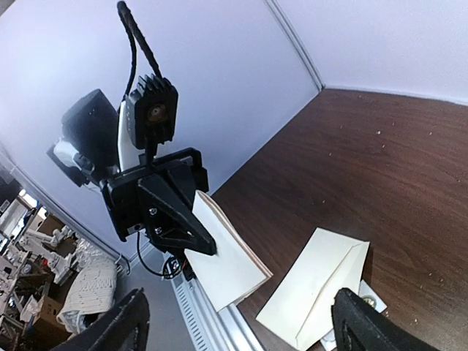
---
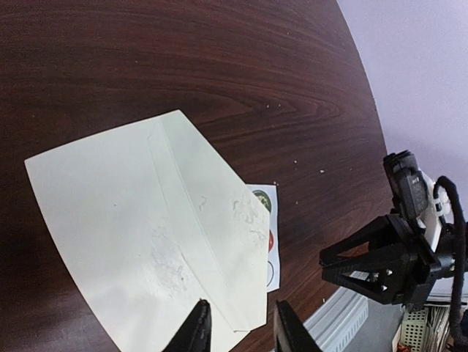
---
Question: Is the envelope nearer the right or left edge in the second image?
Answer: Left.

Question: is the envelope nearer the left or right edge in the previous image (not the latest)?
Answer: Right.

